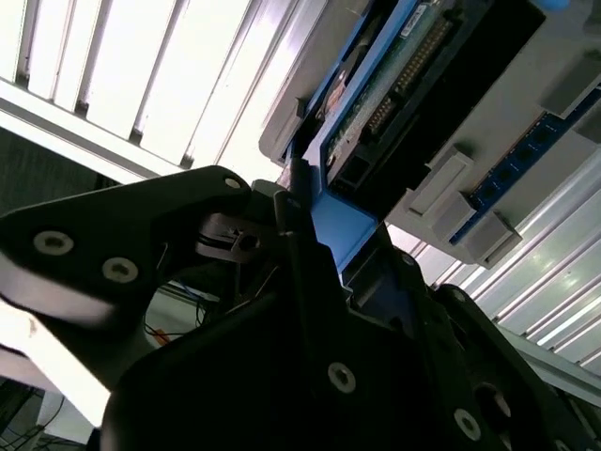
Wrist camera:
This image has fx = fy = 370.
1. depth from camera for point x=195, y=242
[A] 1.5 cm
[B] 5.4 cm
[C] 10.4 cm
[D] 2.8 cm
C
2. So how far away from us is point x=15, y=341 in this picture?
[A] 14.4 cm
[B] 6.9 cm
B
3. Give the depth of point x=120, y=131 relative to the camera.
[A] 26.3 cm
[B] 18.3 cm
A
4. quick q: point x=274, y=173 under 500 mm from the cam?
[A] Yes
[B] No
A
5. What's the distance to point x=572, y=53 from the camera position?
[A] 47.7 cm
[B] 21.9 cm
B
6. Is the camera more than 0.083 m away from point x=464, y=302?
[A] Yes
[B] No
A
